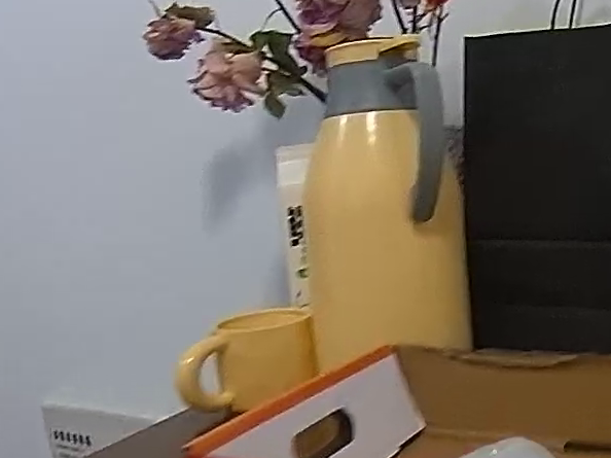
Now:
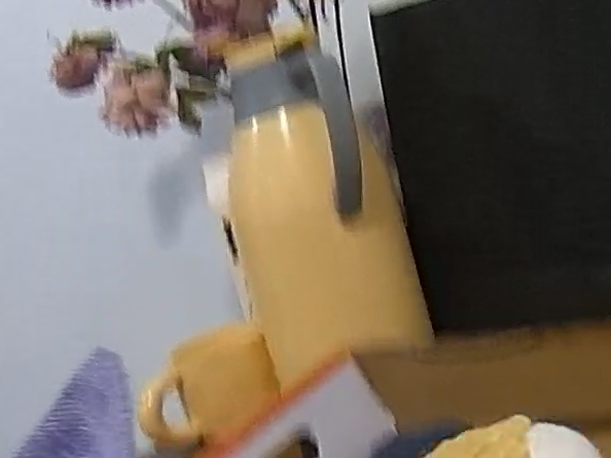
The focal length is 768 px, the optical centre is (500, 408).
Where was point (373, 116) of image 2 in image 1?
[452, 134]
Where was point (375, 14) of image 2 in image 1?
[471, 39]
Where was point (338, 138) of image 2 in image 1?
[427, 143]
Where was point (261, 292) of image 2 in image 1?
[320, 278]
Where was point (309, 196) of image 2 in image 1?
[386, 193]
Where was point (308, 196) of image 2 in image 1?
[385, 193]
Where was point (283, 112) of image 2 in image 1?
[373, 112]
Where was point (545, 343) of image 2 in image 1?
[591, 364]
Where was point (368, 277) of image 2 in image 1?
[426, 281]
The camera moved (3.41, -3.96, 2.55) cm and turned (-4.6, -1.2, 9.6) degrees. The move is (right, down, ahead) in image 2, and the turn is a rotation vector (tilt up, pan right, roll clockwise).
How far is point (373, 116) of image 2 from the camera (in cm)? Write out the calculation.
Match in image 1: (452, 134)
Lens distortion: too large to triangulate
Depth by eye ≈ 67.6 cm
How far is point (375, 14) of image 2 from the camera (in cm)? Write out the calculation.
Match in image 1: (471, 39)
Lens distortion: too large to triangulate
Depth by eye ≈ 61.5 cm
